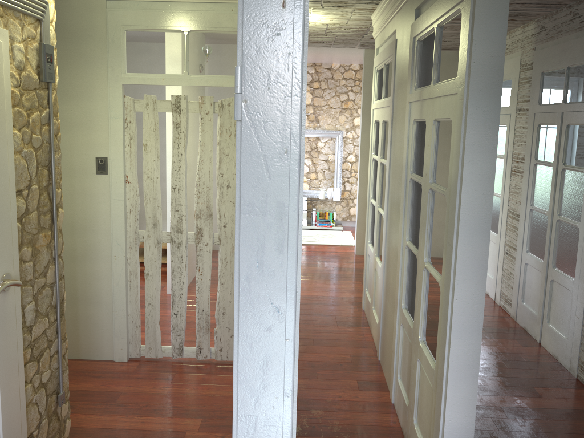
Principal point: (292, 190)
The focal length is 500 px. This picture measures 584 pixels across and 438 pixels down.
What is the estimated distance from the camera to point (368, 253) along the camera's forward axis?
16.6 ft

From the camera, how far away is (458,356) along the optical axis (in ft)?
7.42

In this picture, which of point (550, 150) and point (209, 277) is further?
point (550, 150)

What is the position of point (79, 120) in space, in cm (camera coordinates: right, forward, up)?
(-160, 380, 53)

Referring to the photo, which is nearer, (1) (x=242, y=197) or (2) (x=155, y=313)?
(1) (x=242, y=197)

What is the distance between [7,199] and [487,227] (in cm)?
205

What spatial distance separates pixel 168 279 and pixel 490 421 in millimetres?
3543

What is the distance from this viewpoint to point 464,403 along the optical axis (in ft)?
7.51

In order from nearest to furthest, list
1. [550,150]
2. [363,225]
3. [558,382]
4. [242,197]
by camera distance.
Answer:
[242,197], [558,382], [550,150], [363,225]

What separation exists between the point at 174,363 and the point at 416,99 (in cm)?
275

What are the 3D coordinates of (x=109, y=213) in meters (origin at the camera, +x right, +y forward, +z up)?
(-1.41, 3.89, -0.18)

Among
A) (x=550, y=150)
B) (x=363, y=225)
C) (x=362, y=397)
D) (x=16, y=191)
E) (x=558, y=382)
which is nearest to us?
(x=16, y=191)

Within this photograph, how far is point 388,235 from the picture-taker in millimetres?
3961

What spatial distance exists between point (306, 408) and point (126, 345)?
155 centimetres

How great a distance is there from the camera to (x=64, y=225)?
3.92m

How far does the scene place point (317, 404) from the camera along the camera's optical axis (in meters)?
3.51

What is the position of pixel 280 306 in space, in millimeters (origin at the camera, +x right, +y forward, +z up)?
(-23, 1000, -229)

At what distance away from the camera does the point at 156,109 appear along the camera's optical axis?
12.5 feet

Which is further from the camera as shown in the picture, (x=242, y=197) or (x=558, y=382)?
(x=558, y=382)

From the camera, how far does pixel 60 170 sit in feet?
8.75

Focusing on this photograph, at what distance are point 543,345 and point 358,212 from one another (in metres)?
3.36

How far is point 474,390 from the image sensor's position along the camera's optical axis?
7.49 ft

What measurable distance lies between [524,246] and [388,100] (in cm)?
215
